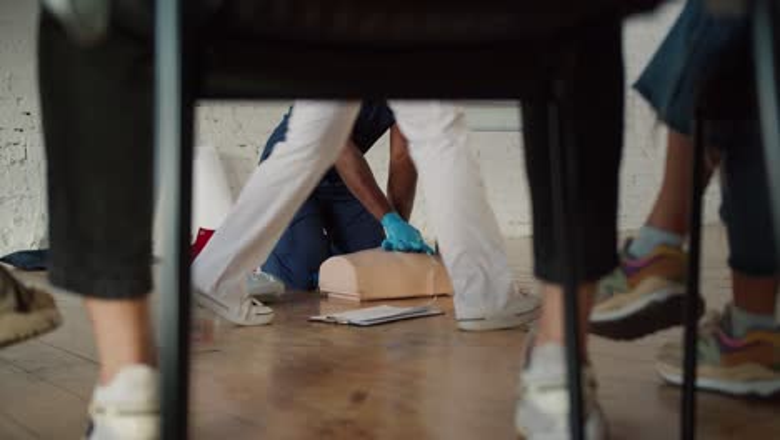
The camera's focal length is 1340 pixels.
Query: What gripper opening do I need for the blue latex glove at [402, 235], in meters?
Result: 0.10 metres
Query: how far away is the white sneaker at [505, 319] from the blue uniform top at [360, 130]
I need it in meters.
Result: 1.32 metres
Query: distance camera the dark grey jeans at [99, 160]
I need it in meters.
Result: 2.17 metres
